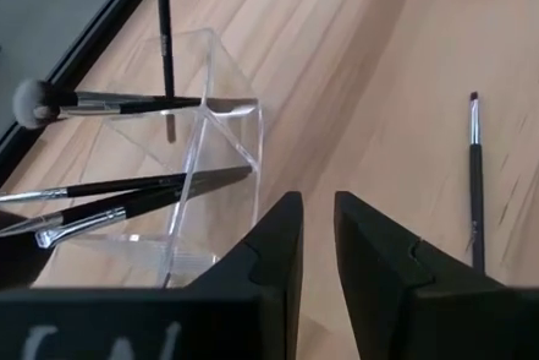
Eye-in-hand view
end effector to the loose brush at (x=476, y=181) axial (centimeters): 9.9
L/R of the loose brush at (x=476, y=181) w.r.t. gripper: right
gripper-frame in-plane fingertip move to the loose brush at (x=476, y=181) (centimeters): right: 9.5, down: 3.8
